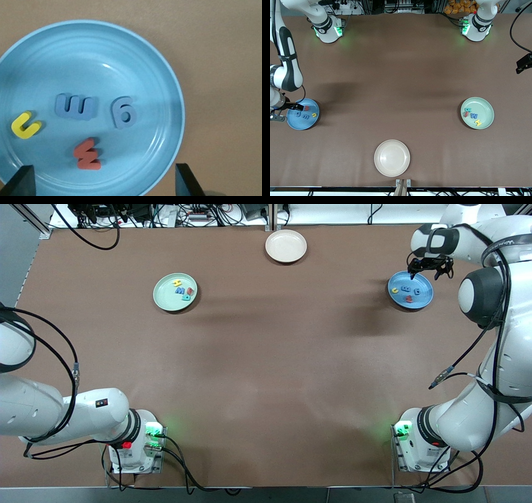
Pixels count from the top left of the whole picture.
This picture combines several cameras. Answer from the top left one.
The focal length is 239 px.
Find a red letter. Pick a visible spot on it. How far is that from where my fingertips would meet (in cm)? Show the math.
Where the fingertips would meet: pixel (105, 167), depth ≈ 16.4 cm
Red letter: pixel (88, 154), depth ≈ 24.8 cm
Forward = object depth − fingertip depth = 24.8 − 16.4 = 8.4 cm
Right of the fingertips ≈ -2.4 cm
Down from the fingertips ≈ 1.7 cm
Total distance = √(forward² + right² + down²) = √(8.4² + (-2.4)² + 1.7²) = 8.9 cm
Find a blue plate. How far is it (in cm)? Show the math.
Position in the image: (95, 55)
Opposite edges: (0, 58), (163, 176)
Size in pixels = √((163 − 0)² + (176 − 58)²) = 201 px
Actual size ≈ 19.5 cm
Distance = focal length × actual size ÷ size in pixels = 239 × 19.5 ÷ 201 = 23.2 cm
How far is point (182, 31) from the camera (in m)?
0.250
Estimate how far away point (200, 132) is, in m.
0.271
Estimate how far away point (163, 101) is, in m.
0.250
